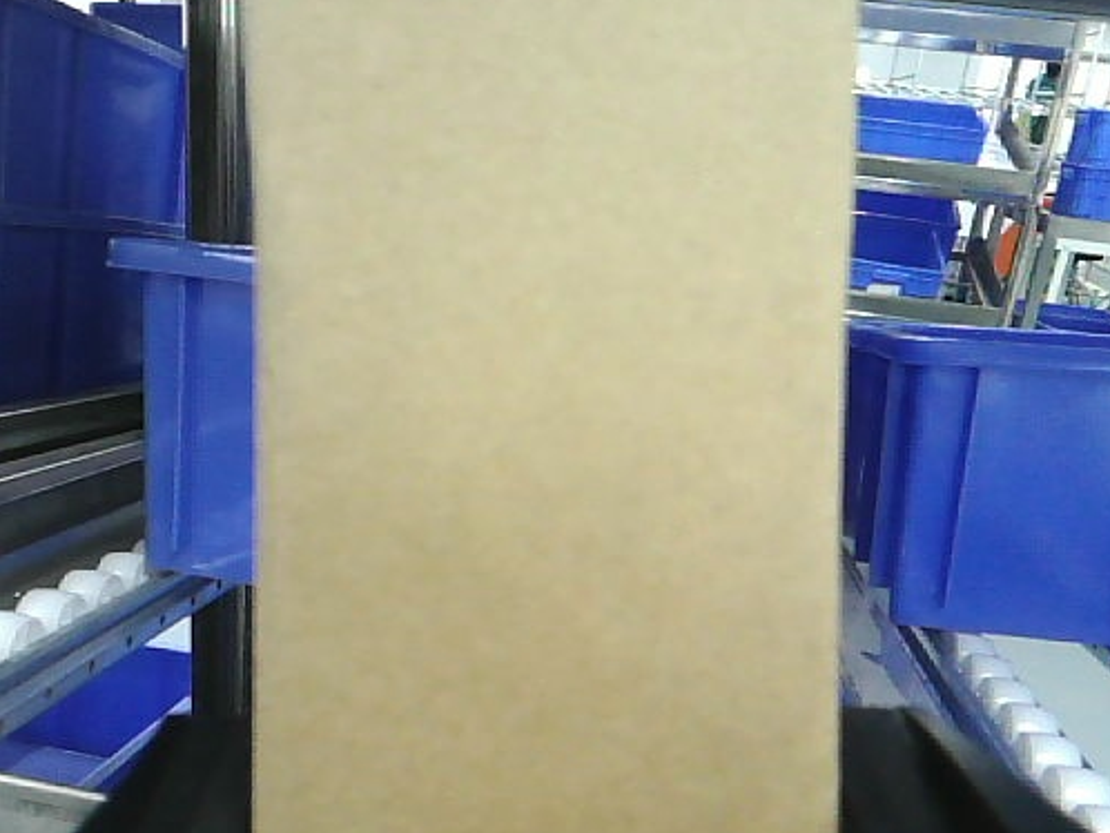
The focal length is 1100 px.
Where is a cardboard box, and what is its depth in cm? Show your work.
Location: (549, 500)
Endpoints: (259, 518), (839, 518)
Span in the image = 839 - 259 = 580 px
Physical span ≈ 4.5 cm
Distance = focal length × physical span / span in the image = 1100 × 4.5 / 580 = 8.5 cm
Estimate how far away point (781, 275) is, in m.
0.08
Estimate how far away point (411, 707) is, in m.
0.09
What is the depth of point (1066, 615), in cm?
66.3
